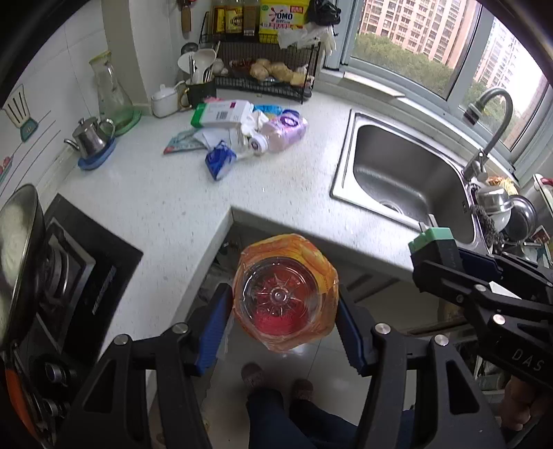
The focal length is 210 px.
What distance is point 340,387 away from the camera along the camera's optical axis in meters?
0.803

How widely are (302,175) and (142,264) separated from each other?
1.042 ft

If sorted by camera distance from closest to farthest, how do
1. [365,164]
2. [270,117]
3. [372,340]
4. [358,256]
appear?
[372,340]
[358,256]
[270,117]
[365,164]

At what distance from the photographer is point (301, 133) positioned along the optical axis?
0.410 m

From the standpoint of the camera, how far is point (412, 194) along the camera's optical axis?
656 millimetres

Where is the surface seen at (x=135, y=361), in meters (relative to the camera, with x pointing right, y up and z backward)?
(-0.055, -0.050, -0.055)

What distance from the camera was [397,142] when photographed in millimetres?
548

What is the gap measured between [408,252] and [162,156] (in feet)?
1.726

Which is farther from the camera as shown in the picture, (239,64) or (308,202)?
(239,64)

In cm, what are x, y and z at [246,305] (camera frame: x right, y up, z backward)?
(-1.5, -3.3, -9.2)

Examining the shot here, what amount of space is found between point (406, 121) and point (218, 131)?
2.022ft

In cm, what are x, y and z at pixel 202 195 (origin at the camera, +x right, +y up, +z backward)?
(-13.4, 6.4, -34.6)

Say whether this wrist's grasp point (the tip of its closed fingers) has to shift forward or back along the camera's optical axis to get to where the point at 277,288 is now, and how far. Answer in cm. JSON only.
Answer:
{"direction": "back", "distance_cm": 3.7}

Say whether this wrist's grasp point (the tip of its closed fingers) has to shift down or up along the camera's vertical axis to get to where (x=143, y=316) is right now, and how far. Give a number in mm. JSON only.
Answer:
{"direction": "down", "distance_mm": 85}

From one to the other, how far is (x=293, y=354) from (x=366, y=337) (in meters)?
0.977

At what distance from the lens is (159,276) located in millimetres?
269

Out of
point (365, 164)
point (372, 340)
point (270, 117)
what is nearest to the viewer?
point (372, 340)

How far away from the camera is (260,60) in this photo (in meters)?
0.475

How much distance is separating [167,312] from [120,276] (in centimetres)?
10.1

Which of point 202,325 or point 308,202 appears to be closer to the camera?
point 202,325

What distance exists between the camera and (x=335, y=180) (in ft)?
1.257

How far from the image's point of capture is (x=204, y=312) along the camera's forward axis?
0.267ft

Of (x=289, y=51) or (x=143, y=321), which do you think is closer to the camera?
(x=143, y=321)

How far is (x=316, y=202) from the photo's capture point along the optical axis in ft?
1.166

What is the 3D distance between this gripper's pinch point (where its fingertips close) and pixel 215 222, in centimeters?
22.1

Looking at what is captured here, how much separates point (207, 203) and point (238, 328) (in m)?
0.772

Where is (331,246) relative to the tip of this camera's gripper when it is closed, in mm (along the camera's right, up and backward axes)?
(85, 11, -201)
